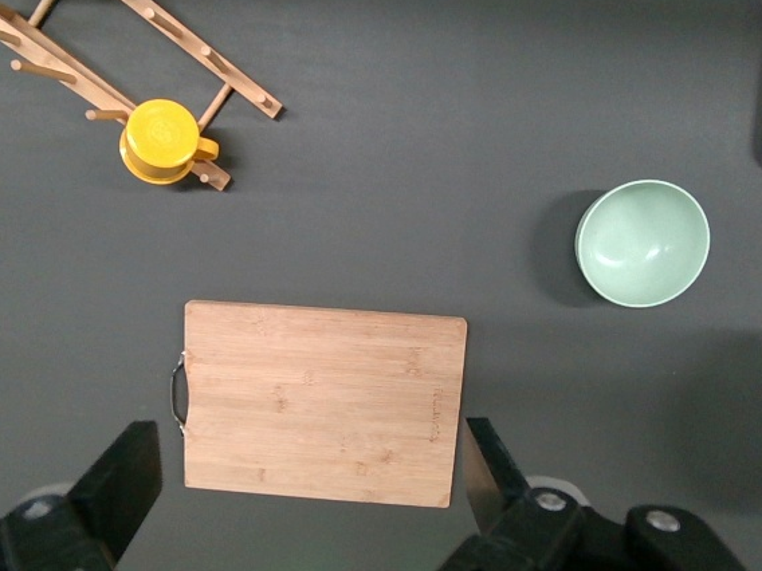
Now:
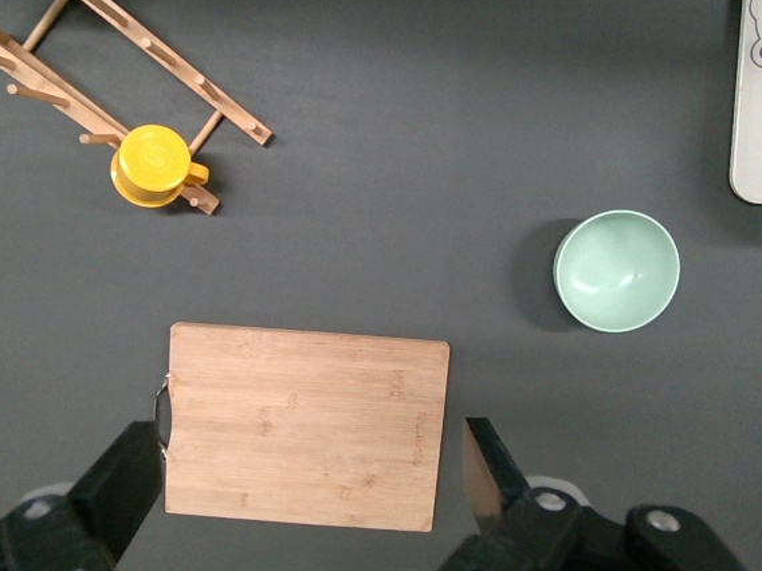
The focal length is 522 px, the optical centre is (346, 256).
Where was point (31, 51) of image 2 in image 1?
[37, 26]
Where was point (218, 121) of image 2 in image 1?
[227, 94]
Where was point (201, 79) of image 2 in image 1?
[208, 50]
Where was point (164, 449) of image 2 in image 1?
[182, 425]
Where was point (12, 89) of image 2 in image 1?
[16, 65]
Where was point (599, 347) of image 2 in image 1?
[622, 323]
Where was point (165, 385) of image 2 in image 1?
[181, 362]
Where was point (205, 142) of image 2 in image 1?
[215, 117]
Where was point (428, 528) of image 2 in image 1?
[446, 504]
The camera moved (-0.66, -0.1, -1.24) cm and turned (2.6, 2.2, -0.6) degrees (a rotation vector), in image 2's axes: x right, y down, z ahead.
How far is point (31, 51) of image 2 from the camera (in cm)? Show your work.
Same point in image 1: (37, 26)
Lens distortion: small
Corrected for the turn = (37, 26) rotated by (-2.6, -2.2, 0.6) degrees = (18, 45)
Shift in x = 18 - 31 = -13 px
Pixels from centre = 18 - 346 = -328 px
Depth = (focal length × move right - pixels from centre × move ahead) / shift = (522 × (-0.66) - (-328) × (-1.24)) / (-13) = (-344.52 - 406.72) / (-13) = -751.24 / (-13) = 57.8 cm
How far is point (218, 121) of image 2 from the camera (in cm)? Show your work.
Same point in image 1: (227, 94)
Lens distortion: small
Corrected for the turn = (227, 94) rotated by (-2.6, -2.2, 0.6) degrees = (209, 117)
Shift in x = 209 - 218 = -9 px, too small to triangulate
Depth ≈ 59.5 cm
